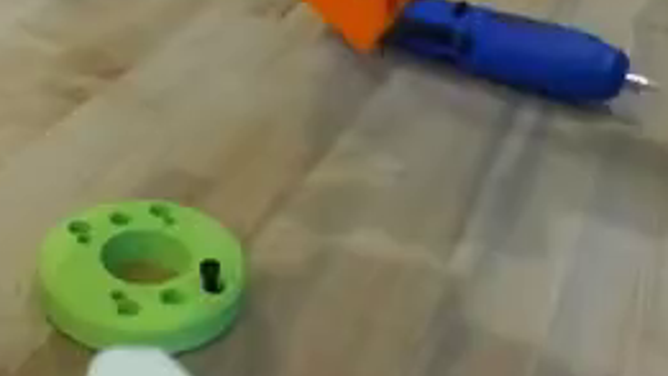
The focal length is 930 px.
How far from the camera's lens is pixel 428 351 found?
409mm

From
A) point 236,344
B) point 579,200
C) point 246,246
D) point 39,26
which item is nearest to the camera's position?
point 236,344

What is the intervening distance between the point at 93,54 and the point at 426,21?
21.7 cm

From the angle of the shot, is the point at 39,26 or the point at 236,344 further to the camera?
the point at 39,26

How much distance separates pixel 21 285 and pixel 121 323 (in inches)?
2.55

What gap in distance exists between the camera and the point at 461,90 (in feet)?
2.049

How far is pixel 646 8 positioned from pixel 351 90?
0.336 m

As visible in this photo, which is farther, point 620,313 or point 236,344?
point 620,313

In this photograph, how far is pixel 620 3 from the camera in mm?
803

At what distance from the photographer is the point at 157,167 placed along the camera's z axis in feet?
1.623

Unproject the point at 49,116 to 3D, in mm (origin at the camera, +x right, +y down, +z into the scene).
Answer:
(-157, -39, 518)

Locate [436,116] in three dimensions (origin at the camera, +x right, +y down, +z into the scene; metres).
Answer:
(0.064, -0.045, 0.589)

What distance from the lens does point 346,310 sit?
16.67 inches

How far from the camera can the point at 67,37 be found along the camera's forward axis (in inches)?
23.51

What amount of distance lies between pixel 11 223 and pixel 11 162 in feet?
0.170

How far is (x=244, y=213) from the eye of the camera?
47.3 centimetres

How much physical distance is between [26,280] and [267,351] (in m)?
0.111

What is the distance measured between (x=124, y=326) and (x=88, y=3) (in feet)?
1.106

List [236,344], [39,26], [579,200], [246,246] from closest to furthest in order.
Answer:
[236,344]
[246,246]
[579,200]
[39,26]

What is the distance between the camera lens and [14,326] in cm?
38.3

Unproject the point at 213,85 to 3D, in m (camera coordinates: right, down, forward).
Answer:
(-0.074, -0.062, 0.574)

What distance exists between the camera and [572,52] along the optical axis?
0.607 meters
